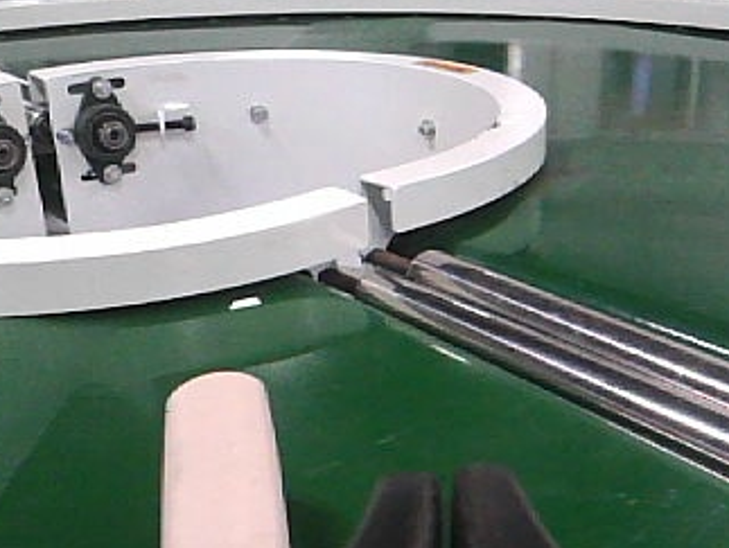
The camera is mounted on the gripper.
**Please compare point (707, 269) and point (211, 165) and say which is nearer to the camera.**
Point (707, 269)

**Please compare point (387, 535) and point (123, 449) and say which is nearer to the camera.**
Point (387, 535)

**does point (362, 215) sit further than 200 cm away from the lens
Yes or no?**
No

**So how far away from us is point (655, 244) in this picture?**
71.3 cm

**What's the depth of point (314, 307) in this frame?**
63.7 cm

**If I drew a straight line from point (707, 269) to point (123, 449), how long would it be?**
36.5 cm

